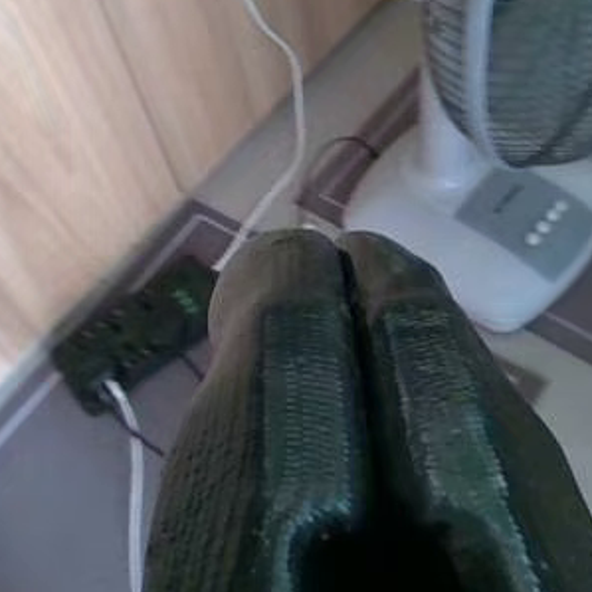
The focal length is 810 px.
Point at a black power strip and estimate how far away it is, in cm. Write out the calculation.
Location: (155, 323)
Edge pixels: (119, 300), (165, 364)
Size in pixels = sqrt((165 - 119)^2 + (364 - 300)^2) = 79 px
True size: about 8.9 cm
Distance from the camera = focal length * true size / size in pixels = 810 * 8.9 / 79 = 91.3 cm
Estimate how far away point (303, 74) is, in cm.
105.8
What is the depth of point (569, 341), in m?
0.826
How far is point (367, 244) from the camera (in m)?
0.092
